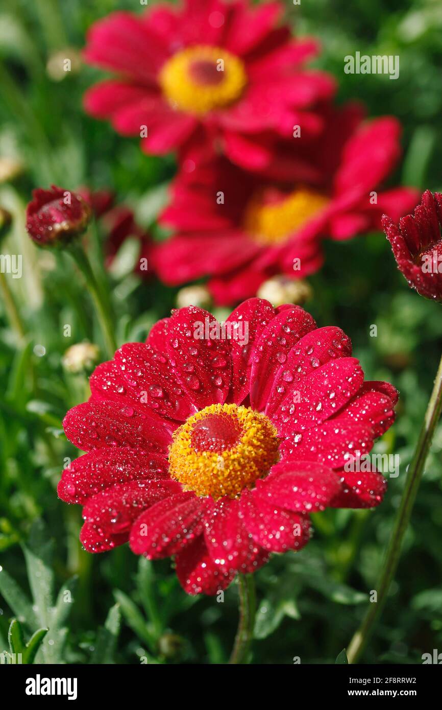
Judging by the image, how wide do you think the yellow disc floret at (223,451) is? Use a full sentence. The true width of the yellow disc floret at (223,451) is 2.1 centimeters.
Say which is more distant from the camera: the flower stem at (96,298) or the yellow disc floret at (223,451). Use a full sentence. Between the flower stem at (96,298) and the yellow disc floret at (223,451), the more distant from the lens is the flower stem.
